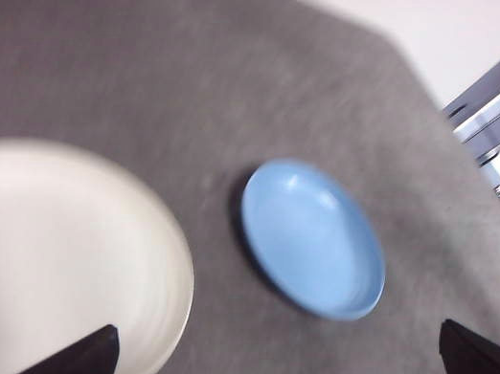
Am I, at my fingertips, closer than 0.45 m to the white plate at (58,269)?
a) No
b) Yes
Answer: b) Yes
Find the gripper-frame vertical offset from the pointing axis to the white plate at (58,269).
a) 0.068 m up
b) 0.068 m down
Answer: b) 0.068 m down
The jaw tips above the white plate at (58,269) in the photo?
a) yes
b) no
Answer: b) no
